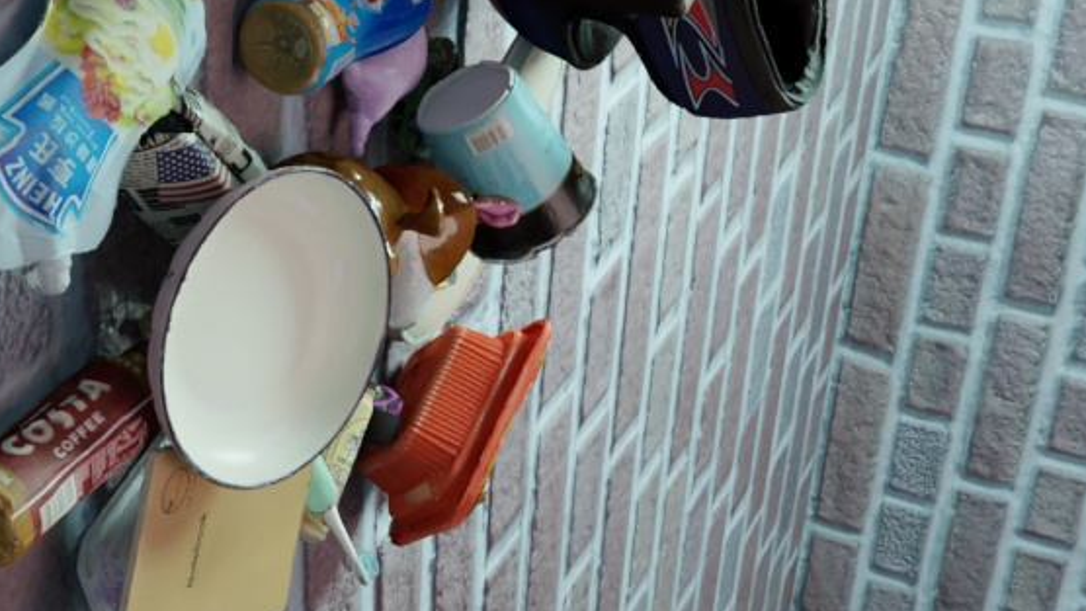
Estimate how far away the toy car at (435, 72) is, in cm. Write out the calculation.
Edges: (448, 37), (392, 162)
True size ≈ 10.2 cm
Size in pixels = sqrt((448 - 392)^2 + (162 - 37)^2) = 137 px
Focal length ≈ 1790 px
Distance = focal length * true size / size in pixels = 1790 * 10.2 / 137 = 133.3 cm
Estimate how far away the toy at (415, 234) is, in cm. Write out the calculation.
Edges: (308, 151), (432, 338)
True size ≈ 15.1 cm
Size in pixels = sqrt((432 - 308)^2 + (338 - 151)^2) = 224 px
Distance = focal length * true size / size in pixels = 1790 * 15.1 / 224 = 120.7 cm
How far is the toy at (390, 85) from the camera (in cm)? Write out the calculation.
Edges: (427, 37), (347, 145)
True size ≈ 9.5 cm
Size in pixels = sqrt((427 - 347)^2 + (145 - 37)^2) = 134 px
Distance = focal length * true size / size in pixels = 1790 * 9.5 / 134 = 126.9 cm
